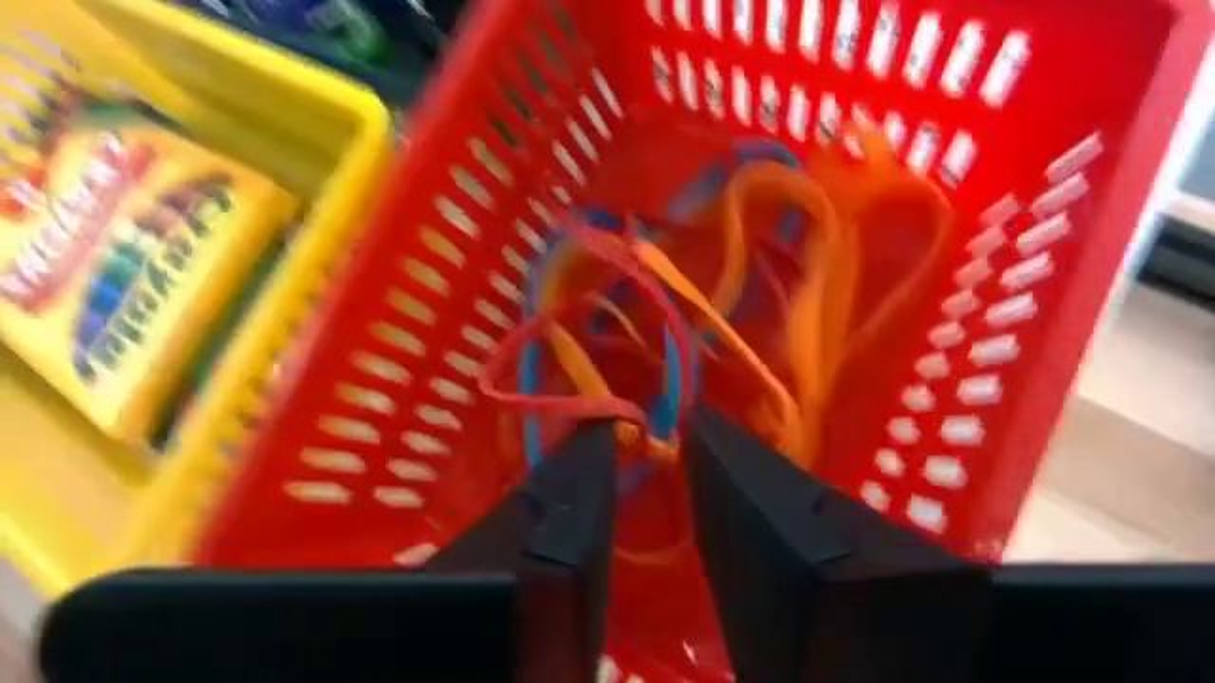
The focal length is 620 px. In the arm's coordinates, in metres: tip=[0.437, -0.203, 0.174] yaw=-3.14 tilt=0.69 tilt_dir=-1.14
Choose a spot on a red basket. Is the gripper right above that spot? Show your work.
Red basket: pixel (1062, 285)
Spot straight below the gripper: (680, 449)
Gap right in the image ≈ 0.060 m
Gap up in the image ≈ 0.019 m
Image right, in the arm's axes = (cos(yaw), sin(yaw)) = (cos(-3.14), sin(-3.14)) = (-1.000, -0.002)
Image up, in the arm's axes = (-sin(yaw), cos(yaw)) = (0.002, -1.000)
Move = gap right × image right + gap up × image up = 0.060 × (-1.000, -0.002) + 0.019 × (0.002, -1.000) = (-0.060, -0.019) m
New position = tip + move = (0.437, -0.203) + (-0.060, -0.019) = (0.377, -0.222) m
Length of the move = √((-0.060)² + (-0.019)²) = 0.063 m
Lined up (within 0.02 m)? 0.063 ≥ 0.02, so no
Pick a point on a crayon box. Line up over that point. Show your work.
Crayon box: pixel (114, 247)
Spot straight below the gripper: (680, 449)
Gap right in the image ≈ -0.140 m
Gap up in the image ≈ 0.052 m
Image right, in the arm's axes = (cos(yaw), sin(yaw)) = (cos(-3.14), sin(-3.14)) = (-1.000, -0.002)
Image up, in the arm's axes = (-sin(yaw), cos(yaw)) = (0.002, -1.000)
Move = gap right × image right + gap up × image up = -0.140 × (-1.000, -0.002) + 0.052 × (0.002, -1.000) = (0.140, -0.052) m
New position = tip + move = (0.437, -0.203) + (0.140, -0.052) = (0.577, -0.255) m
Length of the move = √(0.140² + (-0.052)²) = 0.149 m
Lined up before the move (within 0.02 m)? 0.149 ≥ 0.02, so no
